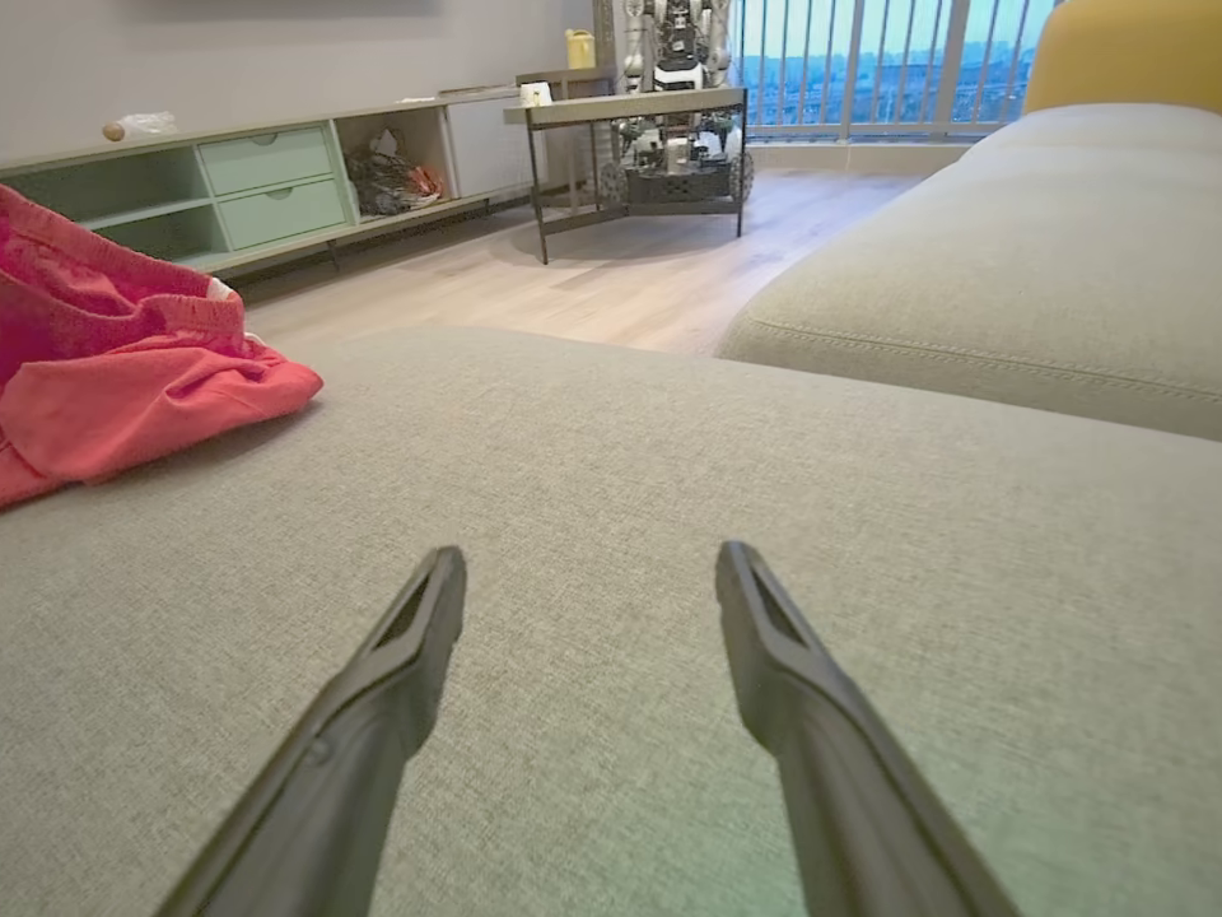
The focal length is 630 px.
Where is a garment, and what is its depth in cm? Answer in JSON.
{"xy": [71, 371], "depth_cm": 29.5}
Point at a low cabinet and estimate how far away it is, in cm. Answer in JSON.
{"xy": [274, 191], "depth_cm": 193.8}
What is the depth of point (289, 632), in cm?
20.3
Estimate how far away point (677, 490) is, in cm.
24.3
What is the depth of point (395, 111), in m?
2.226
